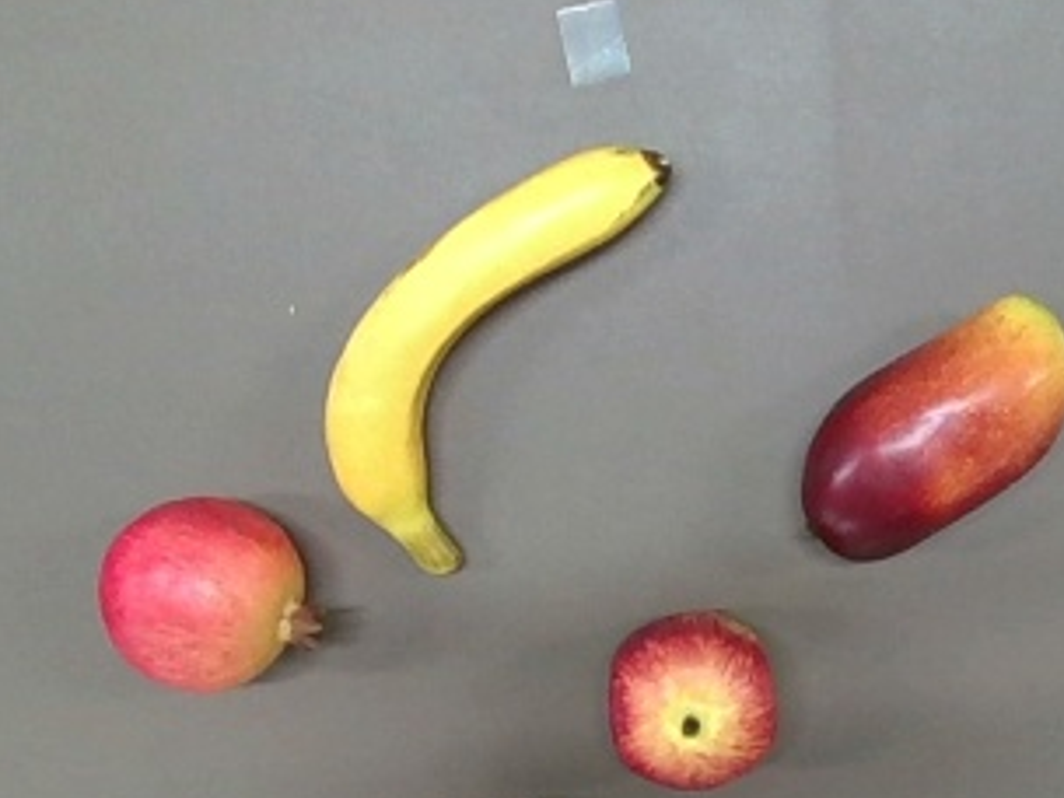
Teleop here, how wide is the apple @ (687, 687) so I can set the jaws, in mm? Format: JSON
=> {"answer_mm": 63}
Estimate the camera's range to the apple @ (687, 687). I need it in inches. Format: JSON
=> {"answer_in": 20.4}
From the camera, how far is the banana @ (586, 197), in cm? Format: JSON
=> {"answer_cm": 51.7}
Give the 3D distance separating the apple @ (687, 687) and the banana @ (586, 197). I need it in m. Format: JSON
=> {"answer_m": 0.191}
